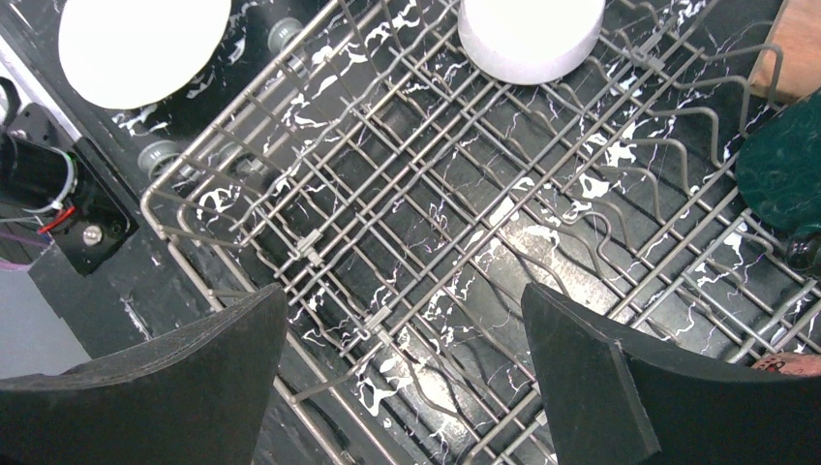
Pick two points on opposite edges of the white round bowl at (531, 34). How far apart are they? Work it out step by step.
Physical span ~ 9.8 cm
Edges: (462, 42), (595, 42)
Span in pixels = 595 - 462 = 133 px
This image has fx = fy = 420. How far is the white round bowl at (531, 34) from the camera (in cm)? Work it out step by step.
Distance from the camera = focal length * physical span / span in pixels = 420 * 9.8 / 133 = 30.9 cm
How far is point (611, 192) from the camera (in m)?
0.311
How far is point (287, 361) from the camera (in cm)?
34.6
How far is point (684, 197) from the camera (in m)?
0.301
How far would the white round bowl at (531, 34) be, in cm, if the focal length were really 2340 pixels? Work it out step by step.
Distance from the camera = focal length * physical span / span in pixels = 2340 * 9.8 / 133 = 172.4 cm
